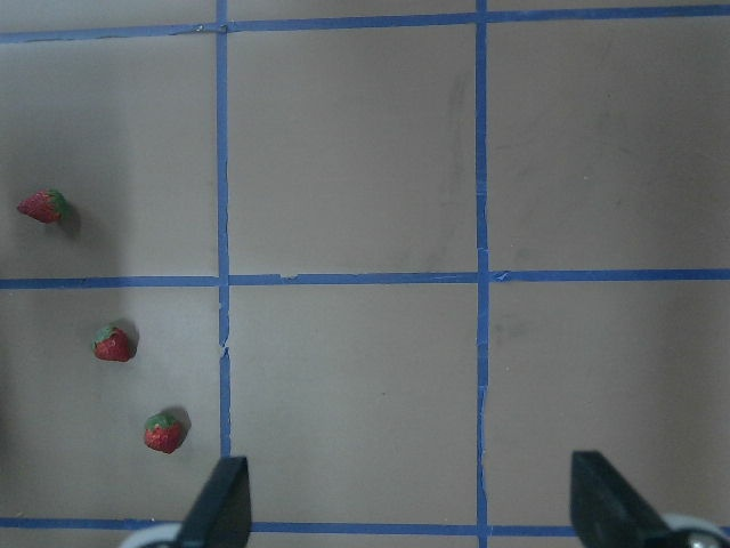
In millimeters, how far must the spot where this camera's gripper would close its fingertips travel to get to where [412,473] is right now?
358

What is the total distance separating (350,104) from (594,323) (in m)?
0.304

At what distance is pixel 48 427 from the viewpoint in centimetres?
51.4

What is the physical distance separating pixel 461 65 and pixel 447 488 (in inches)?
15.48

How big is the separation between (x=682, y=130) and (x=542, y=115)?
127 millimetres

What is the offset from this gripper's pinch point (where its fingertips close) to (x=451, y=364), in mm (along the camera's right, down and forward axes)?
(67, 25, 332)

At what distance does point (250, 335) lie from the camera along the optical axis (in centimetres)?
50.3

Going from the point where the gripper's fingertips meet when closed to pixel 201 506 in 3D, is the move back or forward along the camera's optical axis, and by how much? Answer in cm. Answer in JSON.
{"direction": "back", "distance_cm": 4.2}

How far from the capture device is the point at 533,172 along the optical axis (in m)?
0.489

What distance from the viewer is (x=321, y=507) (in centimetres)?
49.8

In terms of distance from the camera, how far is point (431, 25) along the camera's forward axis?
1.621 feet

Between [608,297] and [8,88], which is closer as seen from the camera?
[608,297]

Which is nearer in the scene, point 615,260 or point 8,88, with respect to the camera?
point 615,260

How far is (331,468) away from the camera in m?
0.498

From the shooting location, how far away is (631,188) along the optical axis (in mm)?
484

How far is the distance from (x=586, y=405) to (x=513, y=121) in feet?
0.887

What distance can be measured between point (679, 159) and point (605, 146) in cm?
6.8

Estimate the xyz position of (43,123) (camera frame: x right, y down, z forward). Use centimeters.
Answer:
(-31.6, -14.9, 51.5)

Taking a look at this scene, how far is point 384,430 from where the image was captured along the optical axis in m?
0.496

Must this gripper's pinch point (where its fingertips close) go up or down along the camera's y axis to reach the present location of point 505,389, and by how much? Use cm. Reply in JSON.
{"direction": "down", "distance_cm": 4.7}

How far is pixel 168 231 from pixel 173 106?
12.0 cm

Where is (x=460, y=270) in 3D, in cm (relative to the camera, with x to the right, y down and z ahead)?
(8.7, -0.6, 49.3)

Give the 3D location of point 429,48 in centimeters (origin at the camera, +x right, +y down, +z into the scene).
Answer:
(5.9, -21.3, 49.4)

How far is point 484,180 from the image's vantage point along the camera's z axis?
491 millimetres
